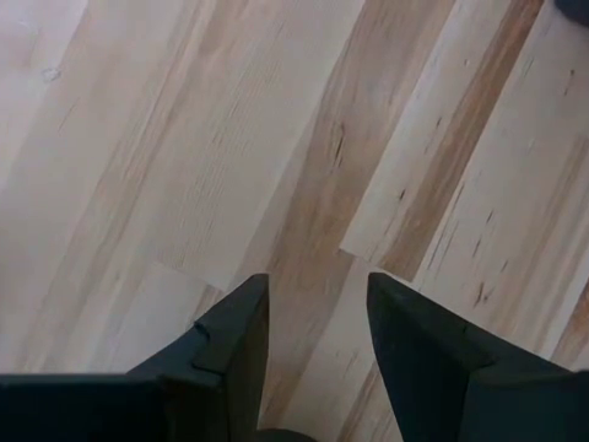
<question>Would you say the point at column 152, row 127 lies more than 10 cm from where the camera is?
1. No
2. Yes</question>
<answer>2</answer>
<question>Would you say the point at column 534, row 296 lies more than 9 cm from where the camera is?
1. Yes
2. No</question>
<answer>1</answer>
<question>Would you say the point at column 520, row 322 lies more than 9.3 cm from where the camera is?
1. Yes
2. No</question>
<answer>1</answer>
<question>Would you say the point at column 228, row 50 lies more than 10 cm from where the camera is?
1. No
2. Yes</question>
<answer>2</answer>
<question>Would you say the point at column 144, row 208 lies more than 30 cm from where the camera is?
1. No
2. Yes</question>
<answer>1</answer>
